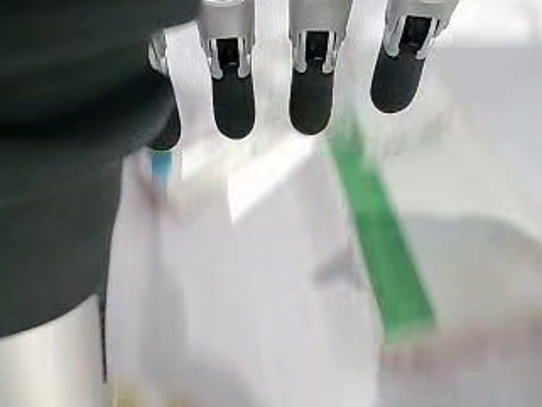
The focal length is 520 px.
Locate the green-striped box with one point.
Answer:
(384, 247)

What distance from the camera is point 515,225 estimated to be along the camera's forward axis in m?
0.248

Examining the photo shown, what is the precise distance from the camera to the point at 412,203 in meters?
0.275

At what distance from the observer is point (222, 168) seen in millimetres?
369

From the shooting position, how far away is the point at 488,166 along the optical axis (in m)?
0.281

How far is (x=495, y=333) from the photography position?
215 millimetres

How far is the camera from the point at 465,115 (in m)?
0.319

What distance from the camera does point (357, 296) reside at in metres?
0.259

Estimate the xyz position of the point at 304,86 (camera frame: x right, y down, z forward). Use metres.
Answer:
(0.009, -0.030, 0.139)

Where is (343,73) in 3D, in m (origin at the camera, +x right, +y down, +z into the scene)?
(0.053, -0.095, 0.390)

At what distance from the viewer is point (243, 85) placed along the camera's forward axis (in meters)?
0.142
